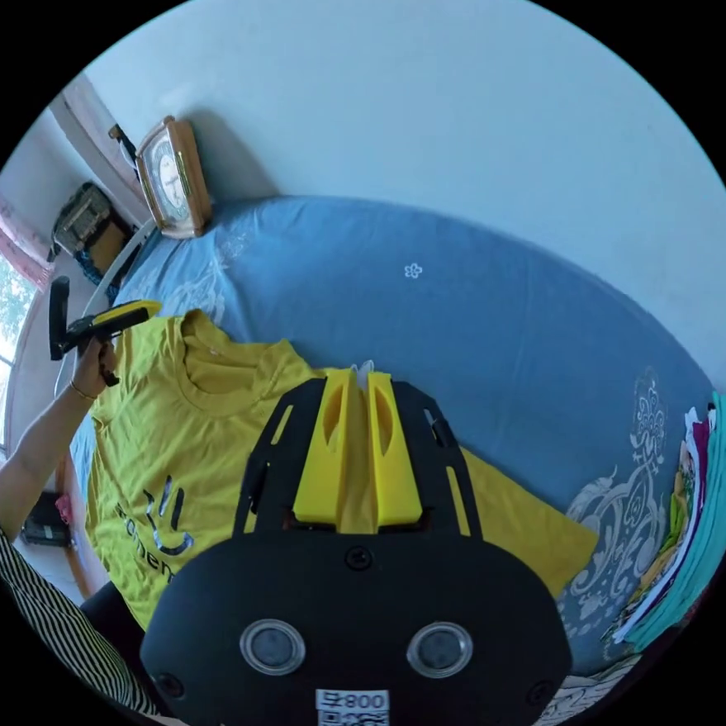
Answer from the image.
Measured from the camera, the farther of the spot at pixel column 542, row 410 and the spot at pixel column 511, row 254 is the spot at pixel column 511, row 254.
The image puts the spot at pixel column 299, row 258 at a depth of 474 millimetres.
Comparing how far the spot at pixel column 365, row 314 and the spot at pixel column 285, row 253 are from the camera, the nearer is the spot at pixel column 365, row 314.
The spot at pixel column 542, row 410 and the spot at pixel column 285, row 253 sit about 594 millimetres from each other.
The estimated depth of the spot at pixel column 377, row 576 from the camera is 37 millimetres.
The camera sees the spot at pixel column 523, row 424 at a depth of 284 millimetres.
